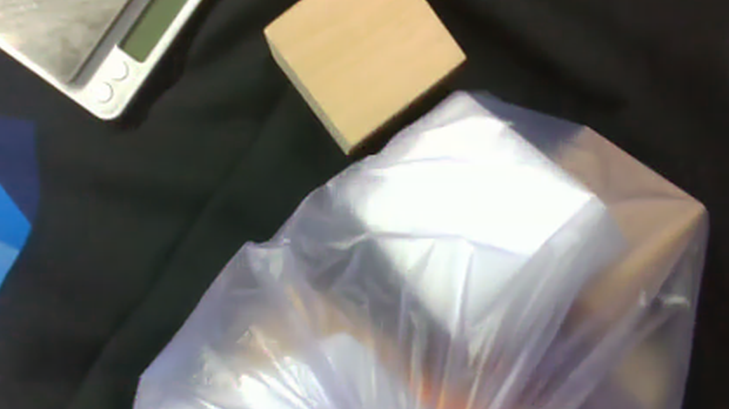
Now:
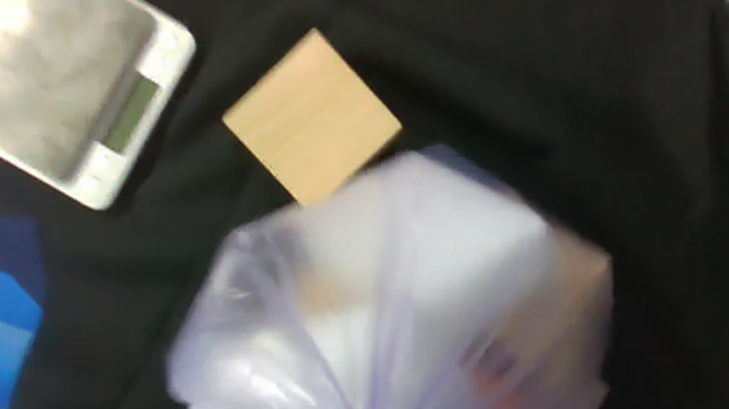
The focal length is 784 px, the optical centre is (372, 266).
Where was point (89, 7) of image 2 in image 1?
out of view
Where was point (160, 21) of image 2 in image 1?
out of view
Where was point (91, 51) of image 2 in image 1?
out of view
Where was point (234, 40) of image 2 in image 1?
out of view
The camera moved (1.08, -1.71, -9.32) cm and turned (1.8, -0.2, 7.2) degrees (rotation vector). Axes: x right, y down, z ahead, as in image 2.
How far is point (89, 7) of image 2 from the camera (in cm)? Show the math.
Same point in image 1: out of view, so can't triangulate
Depth by eye: about 43.4 cm
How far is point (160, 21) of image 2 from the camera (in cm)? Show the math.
Same point in image 1: out of view, so can't triangulate
Depth by eye: about 43.2 cm
